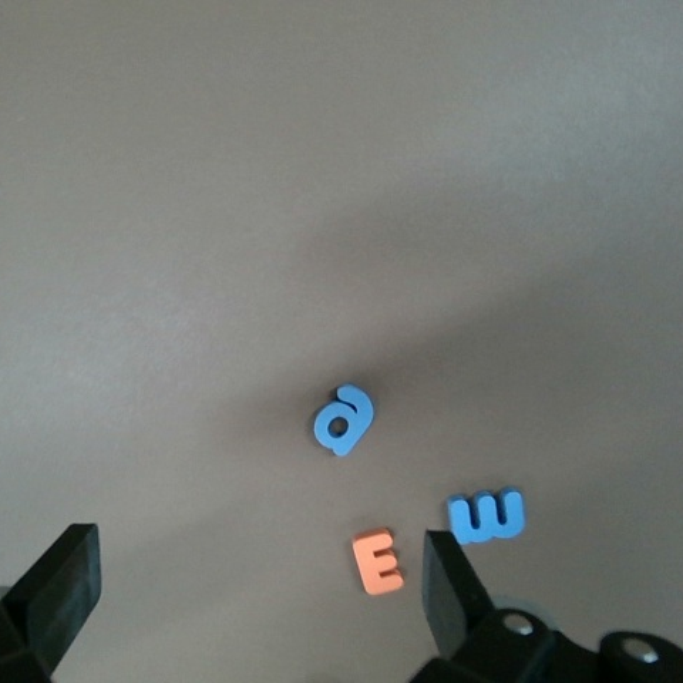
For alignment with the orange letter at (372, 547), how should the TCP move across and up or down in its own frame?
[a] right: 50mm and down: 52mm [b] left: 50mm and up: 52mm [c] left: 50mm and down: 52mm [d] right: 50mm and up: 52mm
[a] right: 50mm and down: 52mm
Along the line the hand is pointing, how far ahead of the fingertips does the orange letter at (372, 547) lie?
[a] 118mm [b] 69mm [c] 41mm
[a] 118mm
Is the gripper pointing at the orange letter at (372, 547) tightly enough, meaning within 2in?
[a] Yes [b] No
[b] No
